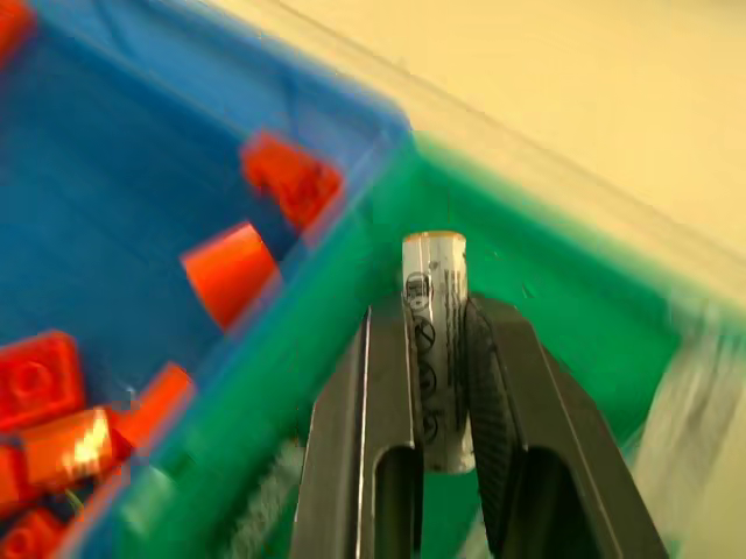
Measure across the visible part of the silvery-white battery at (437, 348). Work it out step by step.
Real size ≈ 4.7 cm
Edges: (432, 232), (444, 471)
Size in the image = √((444 - 432)² + (471 - 232)²) = 239 px
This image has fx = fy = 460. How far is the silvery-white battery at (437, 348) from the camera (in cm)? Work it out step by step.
Depth = focal length × real size / size in the image = 460 × 4.7 / 239 = 9.0 cm
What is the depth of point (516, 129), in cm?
23.1
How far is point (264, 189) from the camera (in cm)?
21.1
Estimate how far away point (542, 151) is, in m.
0.23
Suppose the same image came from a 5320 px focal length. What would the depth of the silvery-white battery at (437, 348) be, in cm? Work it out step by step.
Depth = focal length × real size / size in the image = 5320 × 4.7 / 239 = 104.6 cm
